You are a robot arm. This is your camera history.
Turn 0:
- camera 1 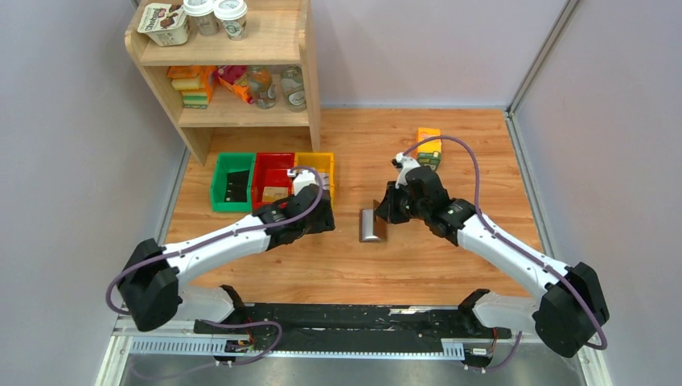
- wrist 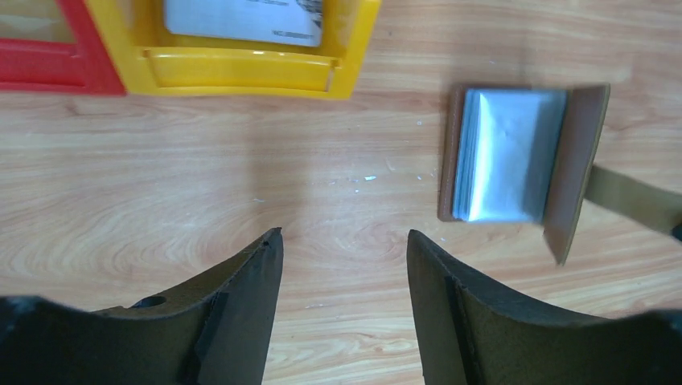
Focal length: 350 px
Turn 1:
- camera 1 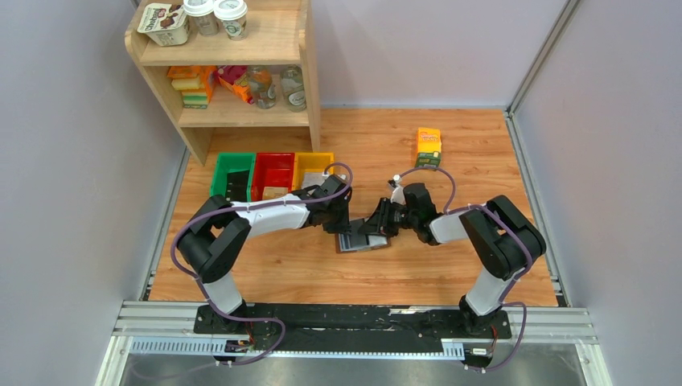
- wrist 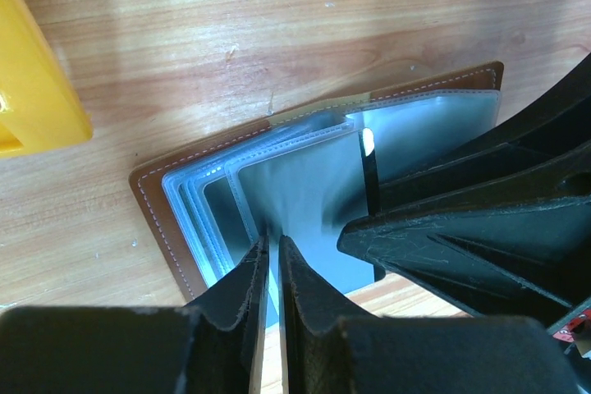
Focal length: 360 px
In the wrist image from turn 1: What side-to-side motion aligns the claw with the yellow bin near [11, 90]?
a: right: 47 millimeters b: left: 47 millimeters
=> b: left: 47 millimeters
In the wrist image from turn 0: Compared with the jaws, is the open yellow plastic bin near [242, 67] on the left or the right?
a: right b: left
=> b: left
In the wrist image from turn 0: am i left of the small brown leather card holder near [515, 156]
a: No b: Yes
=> b: Yes
